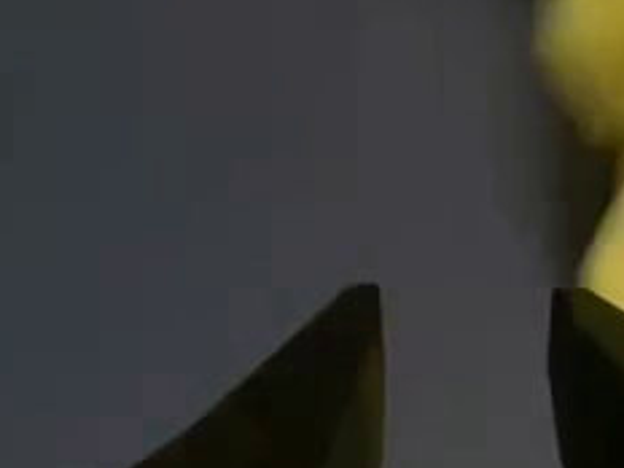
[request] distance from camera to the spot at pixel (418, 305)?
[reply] 7.2 inches
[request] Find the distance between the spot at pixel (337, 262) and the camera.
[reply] 6.7 inches
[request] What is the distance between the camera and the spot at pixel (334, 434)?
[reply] 2.7 inches
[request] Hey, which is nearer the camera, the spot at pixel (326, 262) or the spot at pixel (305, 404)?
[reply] the spot at pixel (305, 404)
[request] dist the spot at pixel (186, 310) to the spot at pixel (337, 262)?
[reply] 1.2 inches
